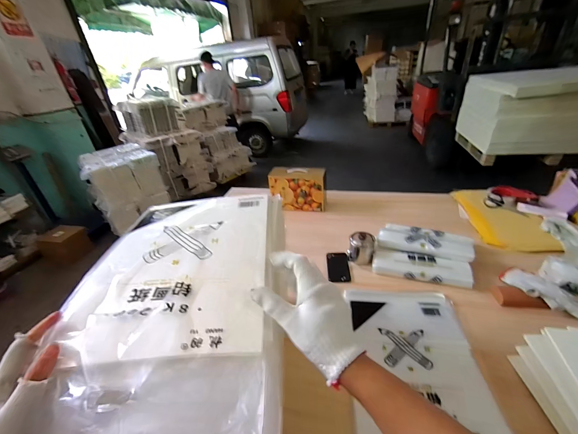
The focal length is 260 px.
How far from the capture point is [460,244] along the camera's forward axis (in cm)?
85.1

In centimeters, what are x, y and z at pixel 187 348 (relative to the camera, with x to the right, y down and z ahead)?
(-11.2, 14.5, 28.6)

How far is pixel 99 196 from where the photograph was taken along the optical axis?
2.043m

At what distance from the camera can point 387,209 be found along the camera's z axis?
1493 mm

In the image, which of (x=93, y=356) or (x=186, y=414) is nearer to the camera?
(x=186, y=414)

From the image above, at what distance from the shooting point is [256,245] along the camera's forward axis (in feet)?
1.434

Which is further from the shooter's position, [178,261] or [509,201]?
[509,201]

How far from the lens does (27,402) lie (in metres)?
0.255

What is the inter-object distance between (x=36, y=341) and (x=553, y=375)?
881 mm

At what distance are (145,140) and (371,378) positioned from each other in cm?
271.5

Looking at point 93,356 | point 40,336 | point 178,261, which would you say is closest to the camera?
point 93,356

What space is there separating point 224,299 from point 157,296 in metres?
0.091

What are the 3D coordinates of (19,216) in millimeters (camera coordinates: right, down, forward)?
(-2074, -6, 1998)

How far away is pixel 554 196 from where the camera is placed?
41.41 inches

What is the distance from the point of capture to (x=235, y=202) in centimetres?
56.7

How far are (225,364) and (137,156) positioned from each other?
210.3cm

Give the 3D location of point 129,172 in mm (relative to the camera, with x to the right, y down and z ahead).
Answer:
(-1169, -325, 1912)

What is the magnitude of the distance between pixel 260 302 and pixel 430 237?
807 mm

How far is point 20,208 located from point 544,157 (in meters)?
3.909

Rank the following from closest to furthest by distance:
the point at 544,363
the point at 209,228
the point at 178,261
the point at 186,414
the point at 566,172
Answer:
the point at 186,414 < the point at 178,261 < the point at 209,228 < the point at 544,363 < the point at 566,172

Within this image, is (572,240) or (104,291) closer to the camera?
(104,291)

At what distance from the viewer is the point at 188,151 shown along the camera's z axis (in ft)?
8.414

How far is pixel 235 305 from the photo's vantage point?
0.338m
